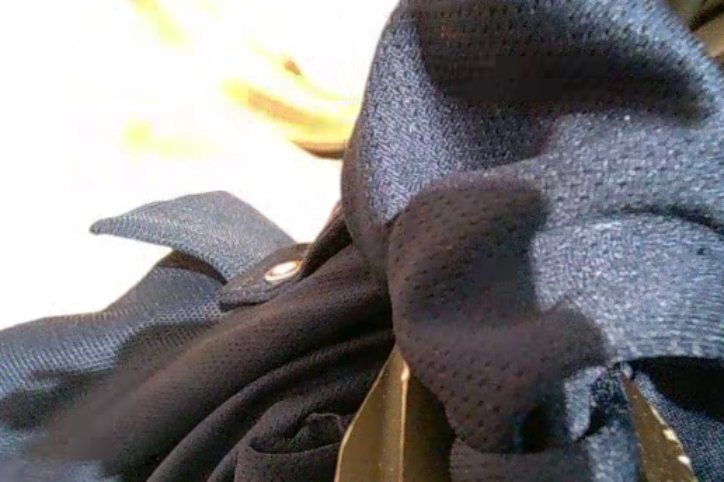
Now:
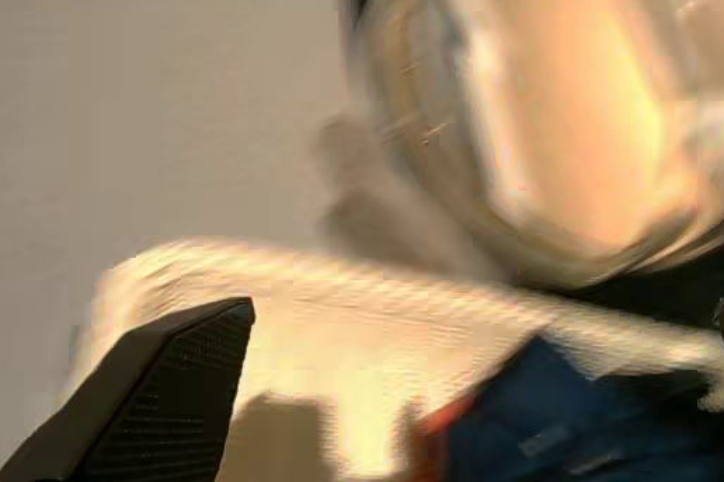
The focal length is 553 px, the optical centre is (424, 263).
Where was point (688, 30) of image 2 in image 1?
out of view
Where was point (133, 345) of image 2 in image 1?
on the gripper
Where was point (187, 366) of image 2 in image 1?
on the gripper
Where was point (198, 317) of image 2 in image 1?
on the gripper
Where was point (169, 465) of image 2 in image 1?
on the gripper
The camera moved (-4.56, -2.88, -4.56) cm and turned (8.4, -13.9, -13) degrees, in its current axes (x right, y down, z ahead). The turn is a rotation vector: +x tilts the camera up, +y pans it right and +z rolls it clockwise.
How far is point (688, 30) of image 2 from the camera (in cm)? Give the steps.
In image 1: out of view, so can't triangulate
Depth ≈ 28.5 cm
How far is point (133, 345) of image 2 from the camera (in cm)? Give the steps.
In image 1: it moves with the camera, so can't triangulate
Depth ≈ 8.2 cm
